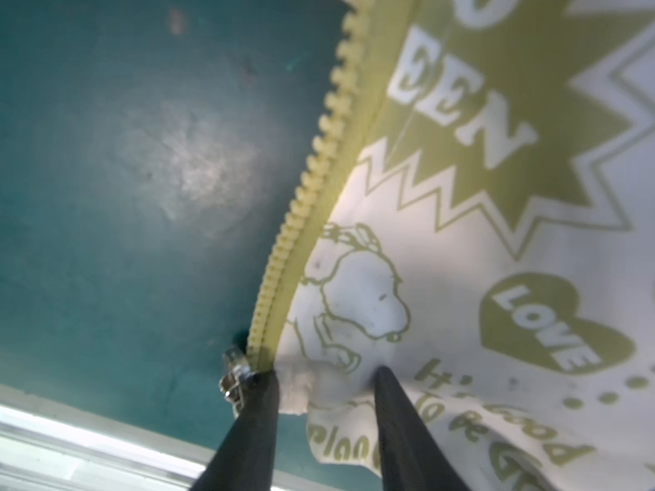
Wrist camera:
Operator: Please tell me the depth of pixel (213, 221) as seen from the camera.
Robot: Approx. 7.6 cm
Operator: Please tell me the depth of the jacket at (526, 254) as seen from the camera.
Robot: Approx. 6.6 cm
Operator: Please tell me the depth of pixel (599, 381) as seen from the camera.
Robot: Approx. 7.9 cm
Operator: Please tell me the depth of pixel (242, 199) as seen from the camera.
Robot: Approx. 7.3 cm
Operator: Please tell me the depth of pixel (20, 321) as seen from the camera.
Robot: Approx. 9.3 cm
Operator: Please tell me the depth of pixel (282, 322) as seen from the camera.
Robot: Approx. 7.9 cm
